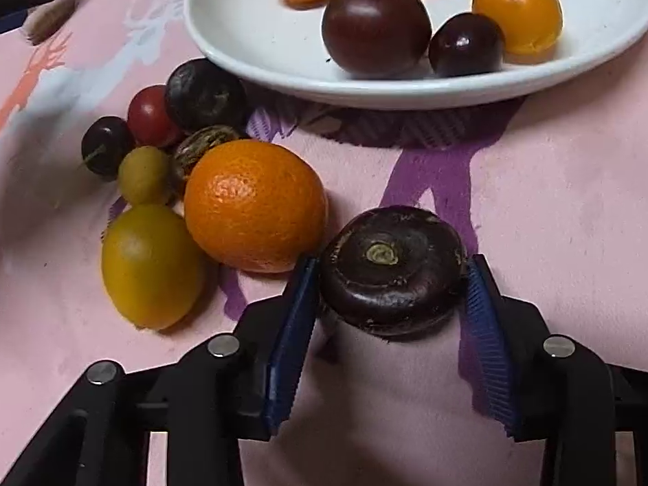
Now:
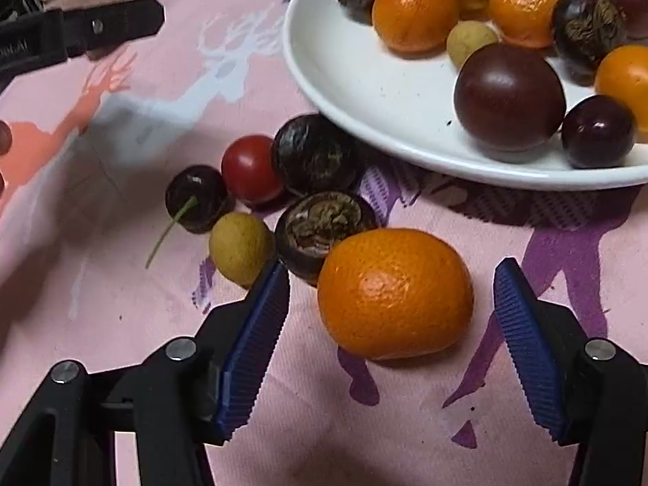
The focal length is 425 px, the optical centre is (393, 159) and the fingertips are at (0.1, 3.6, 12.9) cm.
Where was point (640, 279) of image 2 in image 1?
[516, 195]
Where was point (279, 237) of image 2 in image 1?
[170, 170]
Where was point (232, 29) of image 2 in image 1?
[156, 1]
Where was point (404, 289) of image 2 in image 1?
[248, 192]
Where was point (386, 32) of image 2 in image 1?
out of view
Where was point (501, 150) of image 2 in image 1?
[366, 73]
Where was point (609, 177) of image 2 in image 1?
[468, 85]
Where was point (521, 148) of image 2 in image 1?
[388, 72]
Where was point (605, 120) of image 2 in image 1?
[469, 36]
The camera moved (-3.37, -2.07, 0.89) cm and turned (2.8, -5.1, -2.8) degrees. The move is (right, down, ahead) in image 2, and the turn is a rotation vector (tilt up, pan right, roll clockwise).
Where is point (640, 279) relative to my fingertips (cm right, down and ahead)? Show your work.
Match in image 1: (516, 195)
Lens distortion: too large to triangulate
Depth: about 12.7 cm
Right of the camera: about 8.7 cm
Down from the camera: about 4.2 cm
Offset = (right, down, depth) - fingertips = (8.7, 4.2, 12.7) - (0.1, 3.6, 12.9) = (8.6, 0.6, -0.2) cm
If I closed now, would that point be between the fingertips? no
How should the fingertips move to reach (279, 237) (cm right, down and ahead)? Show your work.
Match in image 1: (170, 170)
Lens distortion: too large to triangulate
Depth: about 14.7 cm
Right of the camera: about -4.1 cm
Down from the camera: about 2.8 cm
Offset = (right, down, depth) - fingertips = (-4.1, 2.8, 14.7) - (0.1, 3.6, 12.9) = (-4.2, -0.8, 1.8) cm
If I closed now, would that point be between the fingertips? no
